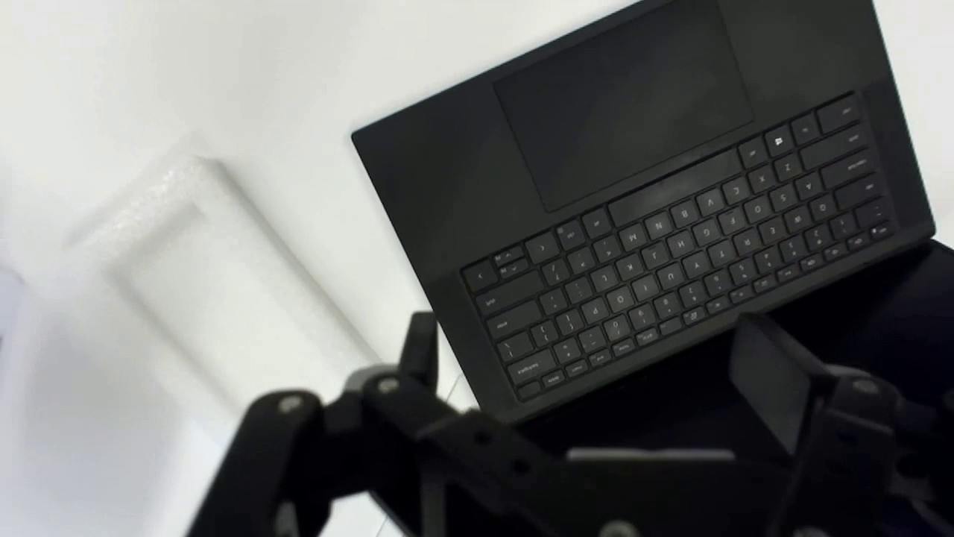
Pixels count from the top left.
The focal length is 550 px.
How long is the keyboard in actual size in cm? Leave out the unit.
28.5
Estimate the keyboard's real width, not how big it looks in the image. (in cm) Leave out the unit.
9.1
